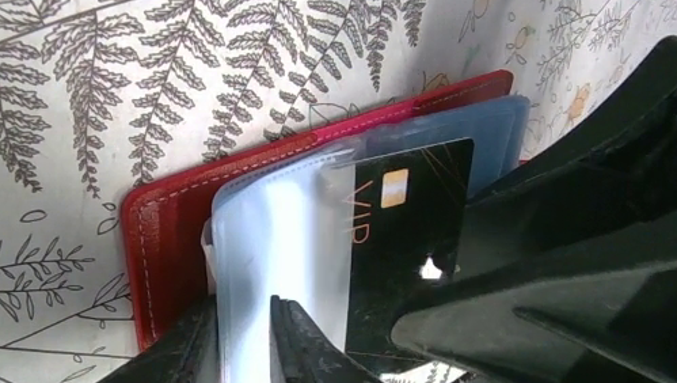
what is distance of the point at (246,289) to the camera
Approx. 14.8 centimeters.
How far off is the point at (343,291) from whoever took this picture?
Approx. 17.7 centimeters.
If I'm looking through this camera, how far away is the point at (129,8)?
Approx. 10.7 centimeters.
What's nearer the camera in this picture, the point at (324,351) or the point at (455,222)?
The point at (324,351).
